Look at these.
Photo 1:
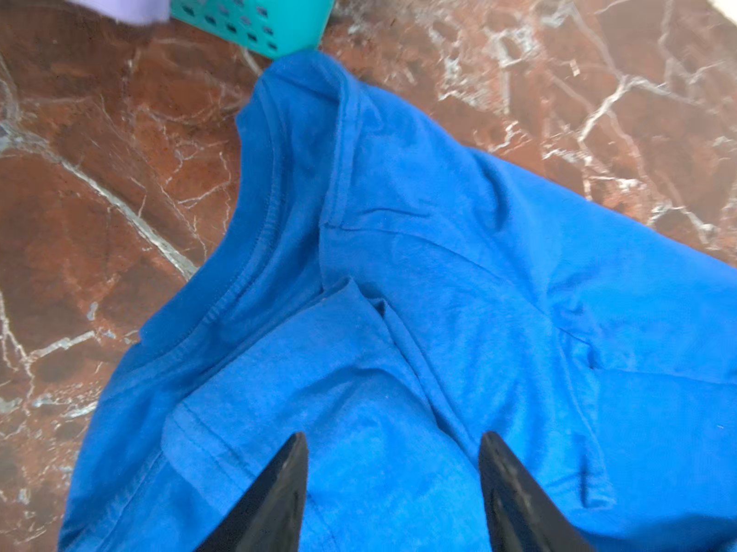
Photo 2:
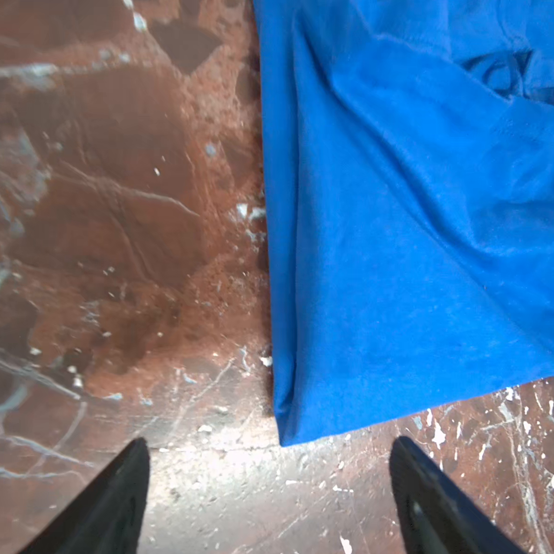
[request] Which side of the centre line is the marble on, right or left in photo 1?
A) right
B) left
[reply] A)
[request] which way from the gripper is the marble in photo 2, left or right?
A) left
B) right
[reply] A)
